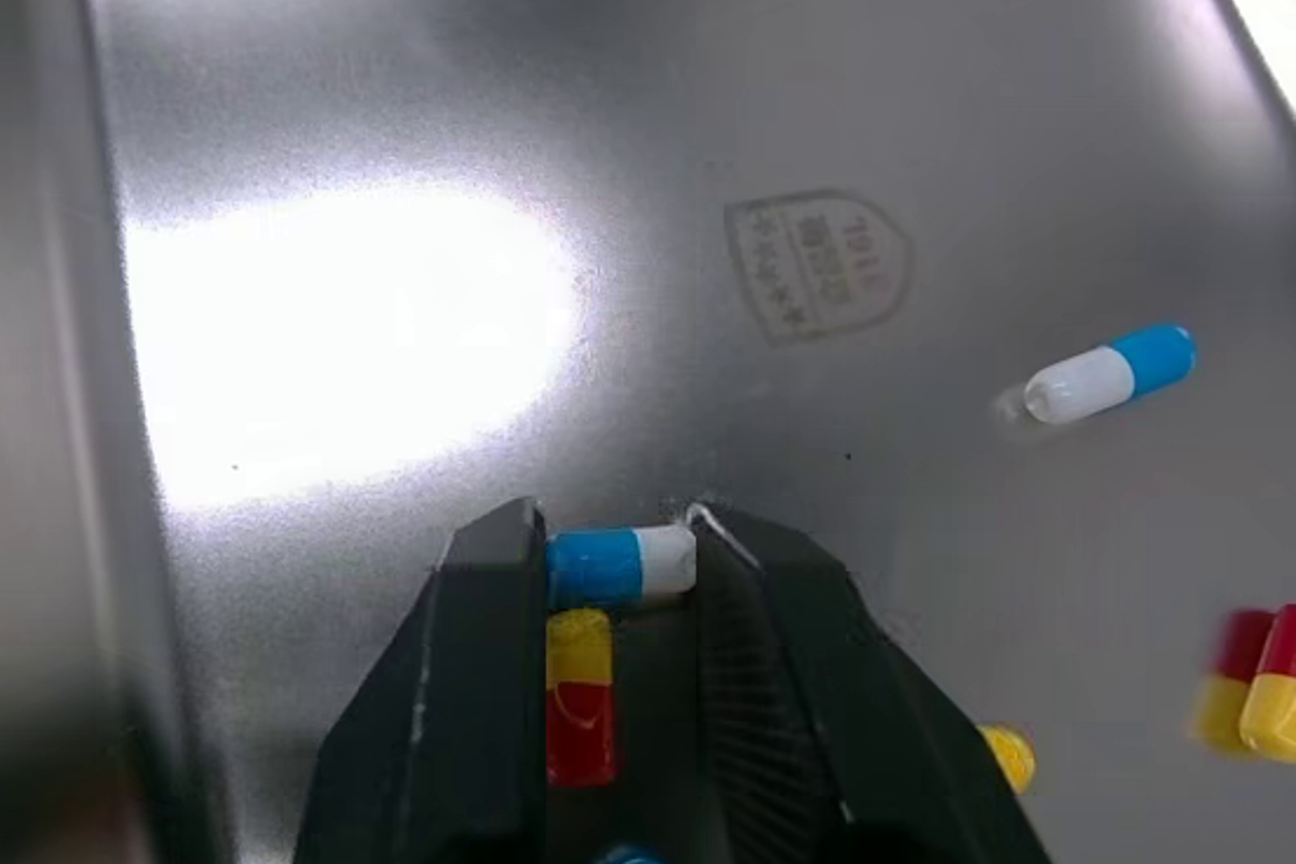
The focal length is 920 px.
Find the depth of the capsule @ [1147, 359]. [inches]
The depth is 4.5 inches.
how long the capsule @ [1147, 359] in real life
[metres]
It comes to about 0.023 metres.
